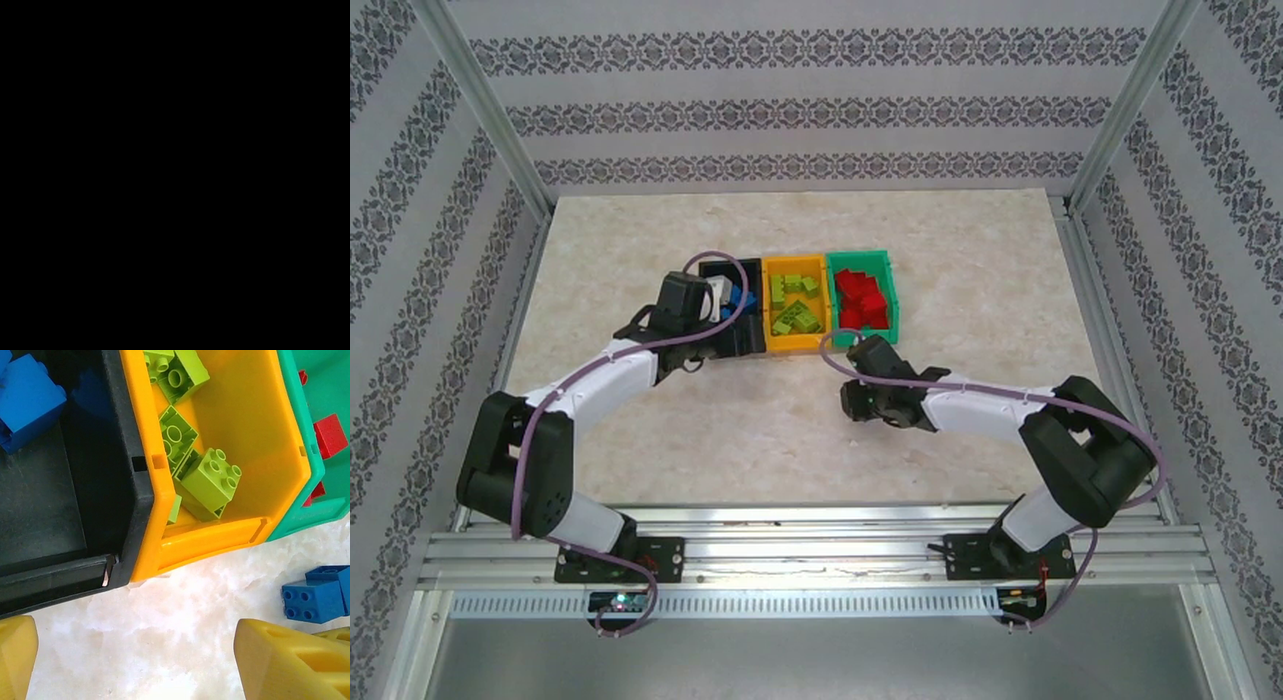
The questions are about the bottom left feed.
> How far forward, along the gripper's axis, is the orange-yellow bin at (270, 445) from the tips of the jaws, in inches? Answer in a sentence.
The orange-yellow bin at (270, 445) lies ahead of the gripper tips, along the gripper axis, by 5.2 inches.
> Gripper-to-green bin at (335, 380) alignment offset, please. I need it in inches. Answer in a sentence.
Before approaching the green bin at (335, 380), the arm must first move 7.2 inches to the right and 3.1 inches up.
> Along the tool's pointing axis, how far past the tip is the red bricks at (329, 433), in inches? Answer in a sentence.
Only counting the approach direction, the red bricks at (329, 433) are forward of the fingertip plane by 7.3 inches.
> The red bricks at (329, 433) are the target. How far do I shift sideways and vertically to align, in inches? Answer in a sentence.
Getting the TCP in line with the red bricks at (329, 433) takes 6.5 inches to the right and 1.5 inches up.
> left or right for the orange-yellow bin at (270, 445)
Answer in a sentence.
Relative to the gripper, the orange-yellow bin at (270, 445) is on the right.
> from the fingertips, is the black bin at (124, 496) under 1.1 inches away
no
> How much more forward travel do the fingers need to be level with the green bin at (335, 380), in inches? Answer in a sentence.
Looking down the gripper's axis, the fingertips are behind the green bin at (335, 380) by 8.8 inches.
